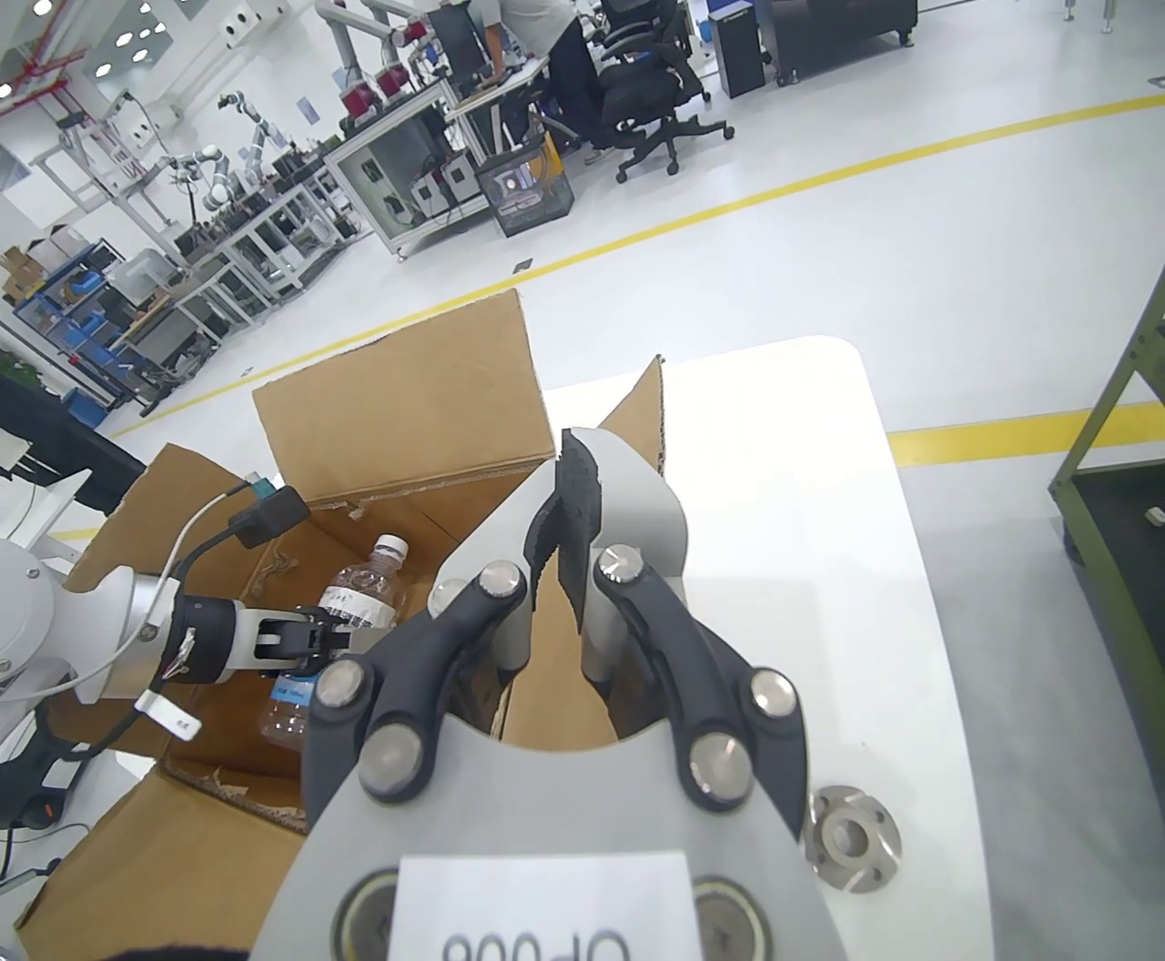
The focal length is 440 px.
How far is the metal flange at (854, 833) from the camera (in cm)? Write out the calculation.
True size ≈ 5.5 cm
Opposite edges: (840, 889), (865, 794)
Size in pixels = √((865 - 840)² + (889 - 794)²) = 98 px
Distance = focal length × true size / size in pixels = 440 × 5.5 / 98 = 24.7 cm
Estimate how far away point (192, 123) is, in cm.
445.5
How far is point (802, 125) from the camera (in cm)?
212.7
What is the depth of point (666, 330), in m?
1.583
